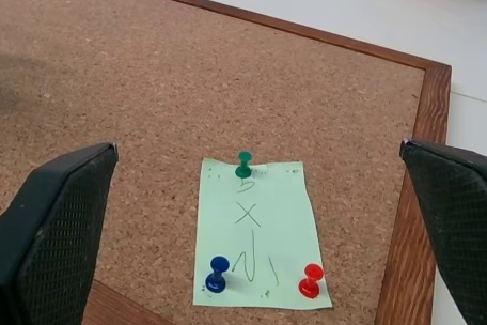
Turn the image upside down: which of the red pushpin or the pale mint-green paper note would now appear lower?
The pale mint-green paper note.
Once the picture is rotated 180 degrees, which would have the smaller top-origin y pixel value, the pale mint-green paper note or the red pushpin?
The red pushpin.
